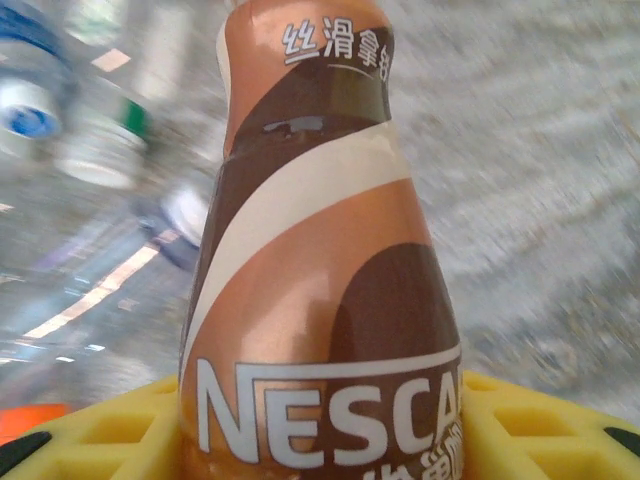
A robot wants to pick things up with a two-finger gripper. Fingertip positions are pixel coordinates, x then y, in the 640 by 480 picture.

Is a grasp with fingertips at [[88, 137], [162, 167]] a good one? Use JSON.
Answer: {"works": true}

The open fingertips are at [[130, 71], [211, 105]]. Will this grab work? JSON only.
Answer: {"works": false, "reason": "misses"}

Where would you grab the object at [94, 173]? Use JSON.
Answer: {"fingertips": [[104, 208], [144, 91]]}

